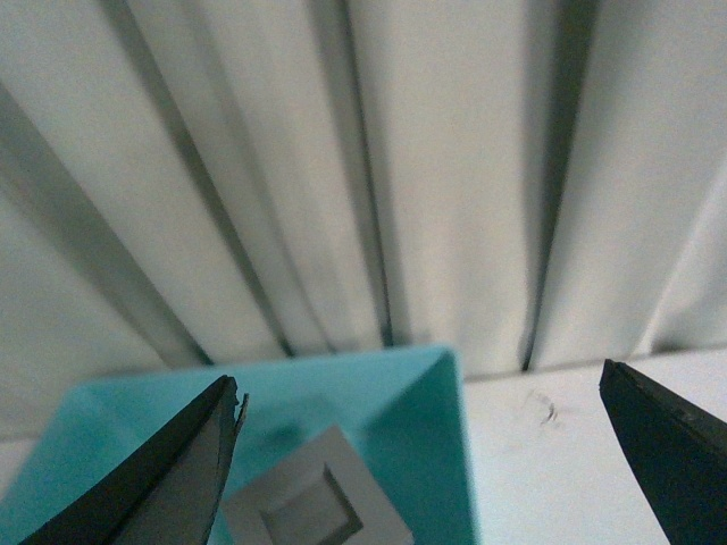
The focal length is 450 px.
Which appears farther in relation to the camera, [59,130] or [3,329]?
[3,329]

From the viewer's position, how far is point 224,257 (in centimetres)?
29.6

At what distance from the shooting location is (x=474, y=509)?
225mm

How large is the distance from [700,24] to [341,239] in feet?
0.642

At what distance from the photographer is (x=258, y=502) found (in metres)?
0.273

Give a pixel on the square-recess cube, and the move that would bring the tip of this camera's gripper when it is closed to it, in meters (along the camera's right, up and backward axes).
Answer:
(311, 500), offset (-0.040, -0.113, -0.173)

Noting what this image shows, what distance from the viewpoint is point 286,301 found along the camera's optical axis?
1.056 feet

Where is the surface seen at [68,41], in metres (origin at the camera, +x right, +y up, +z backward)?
(-0.124, 0.099, -0.187)

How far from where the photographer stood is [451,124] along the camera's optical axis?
8.95 inches

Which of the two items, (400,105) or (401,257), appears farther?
(401,257)

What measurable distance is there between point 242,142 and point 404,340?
0.200 m

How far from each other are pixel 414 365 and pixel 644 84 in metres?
0.209

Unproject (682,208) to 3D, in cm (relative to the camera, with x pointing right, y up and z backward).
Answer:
(18.4, 4.0, -25.9)

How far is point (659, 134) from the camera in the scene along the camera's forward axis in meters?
0.223

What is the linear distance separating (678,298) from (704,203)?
0.131 m

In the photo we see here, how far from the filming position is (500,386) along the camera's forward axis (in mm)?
387

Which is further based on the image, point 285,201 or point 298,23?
point 285,201

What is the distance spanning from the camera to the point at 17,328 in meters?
0.333
